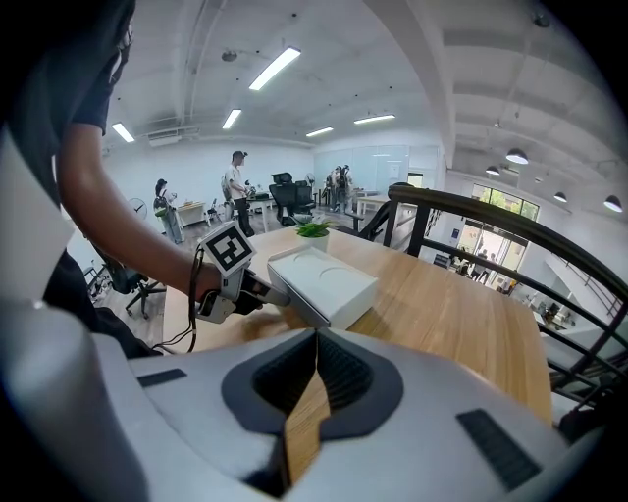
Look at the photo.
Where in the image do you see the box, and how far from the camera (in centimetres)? (324, 277), 32.1cm
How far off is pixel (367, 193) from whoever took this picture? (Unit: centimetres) About 456.8cm.
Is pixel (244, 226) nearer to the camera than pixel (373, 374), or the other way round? Pixel (373, 374).
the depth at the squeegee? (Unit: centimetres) No squeegee in this image.
